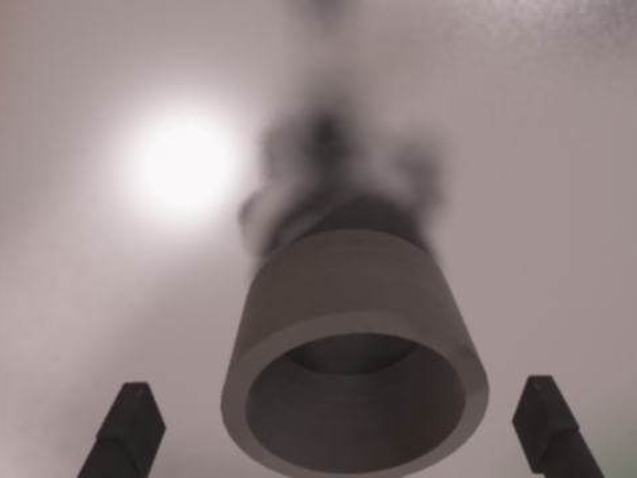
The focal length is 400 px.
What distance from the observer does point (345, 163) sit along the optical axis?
0.469 ft

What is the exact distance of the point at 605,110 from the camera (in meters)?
0.13

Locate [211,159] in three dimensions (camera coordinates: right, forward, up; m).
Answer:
(-0.037, 0.143, 0.027)

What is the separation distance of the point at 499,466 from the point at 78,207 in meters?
0.27

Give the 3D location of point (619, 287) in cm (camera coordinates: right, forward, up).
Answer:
(13.3, 17.0, -2.1)

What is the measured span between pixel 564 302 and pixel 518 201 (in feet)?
0.20

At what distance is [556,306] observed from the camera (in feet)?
0.58

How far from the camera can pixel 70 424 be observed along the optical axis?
0.722ft

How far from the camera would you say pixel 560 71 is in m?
0.12

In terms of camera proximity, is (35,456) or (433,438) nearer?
(433,438)

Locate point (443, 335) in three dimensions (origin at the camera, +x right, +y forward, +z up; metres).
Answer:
(0.038, 0.120, -0.029)

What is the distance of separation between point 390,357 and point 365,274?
80mm

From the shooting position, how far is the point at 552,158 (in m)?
0.14

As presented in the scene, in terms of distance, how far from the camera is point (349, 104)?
5.21 inches

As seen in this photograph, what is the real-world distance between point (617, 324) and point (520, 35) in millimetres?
143

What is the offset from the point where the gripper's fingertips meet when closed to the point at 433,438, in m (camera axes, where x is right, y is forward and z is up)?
(0.038, 0.039, -0.031)

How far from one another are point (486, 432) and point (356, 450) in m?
0.10

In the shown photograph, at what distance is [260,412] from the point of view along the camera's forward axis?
0.16 metres

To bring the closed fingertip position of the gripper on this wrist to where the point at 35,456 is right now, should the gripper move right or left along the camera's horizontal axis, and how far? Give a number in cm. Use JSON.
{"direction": "left", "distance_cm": 16.2}

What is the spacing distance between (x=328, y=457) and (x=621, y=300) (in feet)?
0.48

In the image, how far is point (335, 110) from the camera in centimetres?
13.4
